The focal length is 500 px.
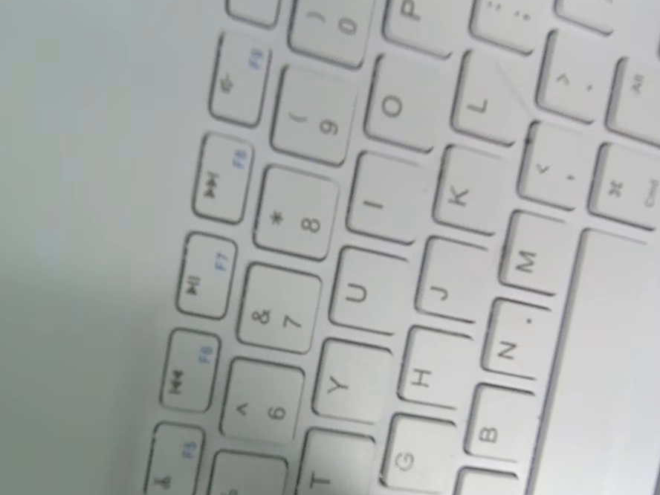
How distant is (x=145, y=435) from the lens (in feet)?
0.263

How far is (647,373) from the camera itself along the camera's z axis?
0.105 metres

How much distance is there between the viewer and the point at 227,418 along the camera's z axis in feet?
0.274

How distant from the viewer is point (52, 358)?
78 millimetres

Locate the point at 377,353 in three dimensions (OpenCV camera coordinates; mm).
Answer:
(8, 18, 90)

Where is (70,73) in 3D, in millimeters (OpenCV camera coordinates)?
(-42, -26, 81)

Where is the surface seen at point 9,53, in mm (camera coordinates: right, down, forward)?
(-51, -28, 79)

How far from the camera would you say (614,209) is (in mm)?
104

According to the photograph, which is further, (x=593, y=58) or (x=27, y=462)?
(x=593, y=58)

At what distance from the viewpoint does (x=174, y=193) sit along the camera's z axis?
83 mm

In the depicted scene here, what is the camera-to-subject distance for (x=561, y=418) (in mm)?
100

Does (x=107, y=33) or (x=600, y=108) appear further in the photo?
(x=600, y=108)

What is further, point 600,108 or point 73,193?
point 600,108

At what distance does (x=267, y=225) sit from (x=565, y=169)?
0.058 metres

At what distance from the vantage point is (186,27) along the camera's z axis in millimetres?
86

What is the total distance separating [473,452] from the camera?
9.5cm

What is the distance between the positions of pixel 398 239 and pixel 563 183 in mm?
35

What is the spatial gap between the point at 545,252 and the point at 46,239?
90 mm

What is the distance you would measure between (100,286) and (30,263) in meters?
0.011

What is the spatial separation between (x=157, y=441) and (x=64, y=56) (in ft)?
0.199

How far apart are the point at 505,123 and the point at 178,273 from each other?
0.213ft
